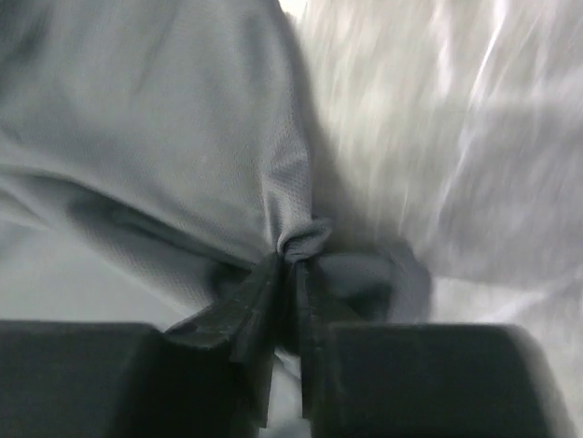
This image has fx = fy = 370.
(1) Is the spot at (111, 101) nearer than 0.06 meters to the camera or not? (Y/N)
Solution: N.
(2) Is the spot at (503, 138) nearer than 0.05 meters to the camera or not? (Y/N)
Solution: N.
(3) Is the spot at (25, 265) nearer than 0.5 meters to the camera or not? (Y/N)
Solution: Y.
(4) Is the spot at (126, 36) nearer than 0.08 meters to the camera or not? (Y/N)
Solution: N.
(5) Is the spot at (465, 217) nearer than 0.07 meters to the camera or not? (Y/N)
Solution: N.
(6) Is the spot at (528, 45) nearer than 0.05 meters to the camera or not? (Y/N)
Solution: N.
